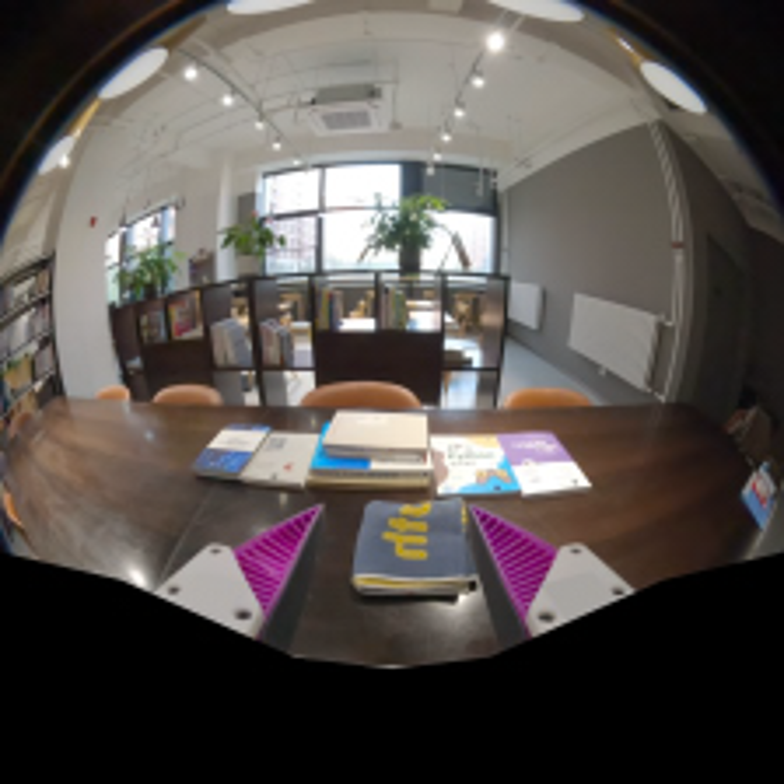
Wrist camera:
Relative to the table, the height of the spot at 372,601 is 0.000 m.
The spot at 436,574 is 0.027 m above the table.
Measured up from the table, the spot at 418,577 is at 0.028 m.
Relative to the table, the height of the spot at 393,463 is 0.052 m.
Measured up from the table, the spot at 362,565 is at 0.033 m.
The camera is 0.433 m above the table.
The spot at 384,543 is 0.038 m above the table.
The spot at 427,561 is 0.031 m above the table.
